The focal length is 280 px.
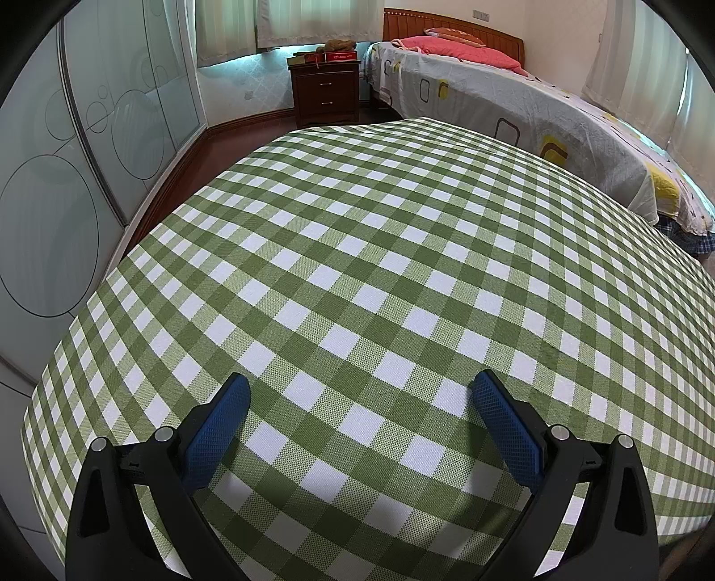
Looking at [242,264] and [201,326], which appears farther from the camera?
[242,264]

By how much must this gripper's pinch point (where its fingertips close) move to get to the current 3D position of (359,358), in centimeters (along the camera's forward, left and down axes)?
(-0.9, 0.0, -0.8)

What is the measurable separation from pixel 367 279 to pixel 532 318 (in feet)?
0.32

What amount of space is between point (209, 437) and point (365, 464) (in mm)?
59

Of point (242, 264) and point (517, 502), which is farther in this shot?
point (242, 264)

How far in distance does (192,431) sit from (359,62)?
6.567ft

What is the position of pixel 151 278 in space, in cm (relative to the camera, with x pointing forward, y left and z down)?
(15.2, 14.9, -1.4)

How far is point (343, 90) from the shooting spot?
1464 mm

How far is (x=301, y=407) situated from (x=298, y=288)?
0.06m

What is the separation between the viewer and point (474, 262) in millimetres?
156

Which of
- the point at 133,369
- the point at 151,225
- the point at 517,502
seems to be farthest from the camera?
the point at 151,225

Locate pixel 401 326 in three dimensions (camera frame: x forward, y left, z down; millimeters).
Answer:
(131, -20, 14)

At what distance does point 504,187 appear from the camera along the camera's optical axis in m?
0.21

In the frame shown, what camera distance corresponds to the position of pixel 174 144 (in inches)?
47.15

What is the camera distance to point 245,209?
0.622ft

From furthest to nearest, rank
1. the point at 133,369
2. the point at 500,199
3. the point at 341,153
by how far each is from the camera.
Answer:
the point at 341,153
the point at 500,199
the point at 133,369

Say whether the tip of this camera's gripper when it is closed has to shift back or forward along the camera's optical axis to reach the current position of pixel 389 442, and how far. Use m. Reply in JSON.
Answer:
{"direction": "back", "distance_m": 0.031}

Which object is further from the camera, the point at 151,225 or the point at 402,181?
the point at 151,225

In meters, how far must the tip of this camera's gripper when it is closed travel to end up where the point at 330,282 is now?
0.05

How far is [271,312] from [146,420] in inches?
3.66

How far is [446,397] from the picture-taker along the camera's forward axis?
11.0 cm

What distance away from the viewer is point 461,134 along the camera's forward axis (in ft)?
1.13

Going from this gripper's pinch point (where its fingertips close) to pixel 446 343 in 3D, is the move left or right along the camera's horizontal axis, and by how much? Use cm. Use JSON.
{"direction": "right", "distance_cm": 4.1}

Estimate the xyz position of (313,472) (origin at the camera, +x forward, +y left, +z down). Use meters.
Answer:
(0.091, 0.019, 0.069)

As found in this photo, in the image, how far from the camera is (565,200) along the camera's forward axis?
21.1cm

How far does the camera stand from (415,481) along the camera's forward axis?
8.9 centimetres
